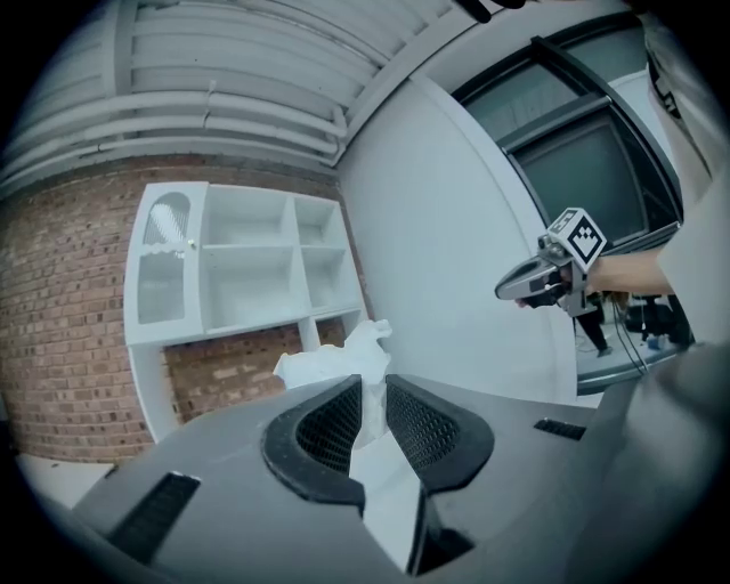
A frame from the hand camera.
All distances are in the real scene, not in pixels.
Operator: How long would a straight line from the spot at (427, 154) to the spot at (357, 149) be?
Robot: around 757 mm
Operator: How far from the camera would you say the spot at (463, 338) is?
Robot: around 826 mm
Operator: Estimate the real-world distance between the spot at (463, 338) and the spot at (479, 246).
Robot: around 469 mm
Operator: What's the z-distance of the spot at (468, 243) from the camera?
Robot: around 769 mm
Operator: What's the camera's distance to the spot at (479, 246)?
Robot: around 728 mm
